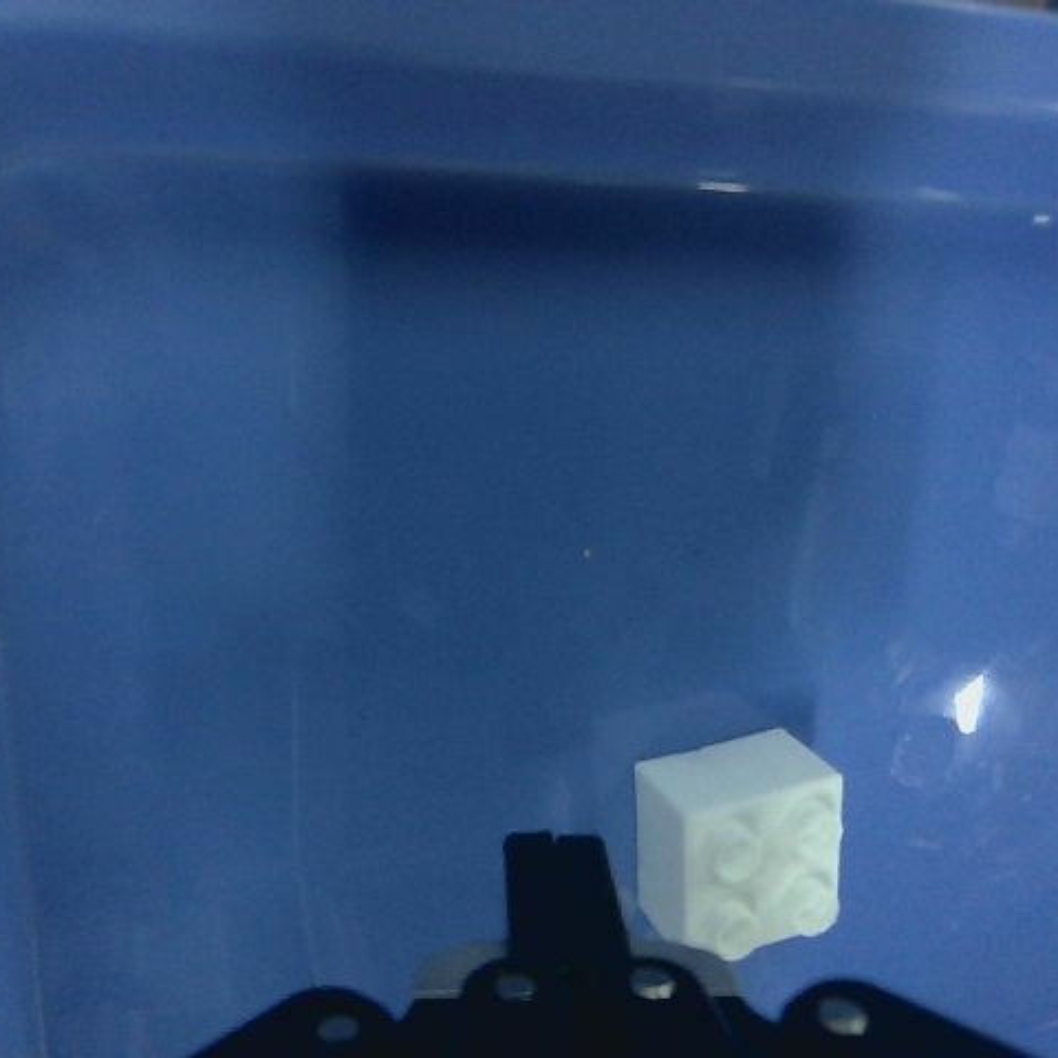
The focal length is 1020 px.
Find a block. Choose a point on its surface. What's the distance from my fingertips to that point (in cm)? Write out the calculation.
Where the fingertips would meet: at (552, 899), depth ≈ 16.0 cm
Block: at (739, 816), depth ≈ 17.7 cm
Forward = object depth - fingertip depth = 17.7 - 16.0 = 1.7 cm
Right of the fingertips ≈ 3.4 cm
Down from the fingertips ≈ -0.8 cm
Total distance = √(forward² + right² + down²) = √(1.7² + 3.4² + (-0.8)²) = 3.9 cm
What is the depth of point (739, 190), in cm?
16.7
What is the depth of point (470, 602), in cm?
17.3
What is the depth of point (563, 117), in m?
0.14
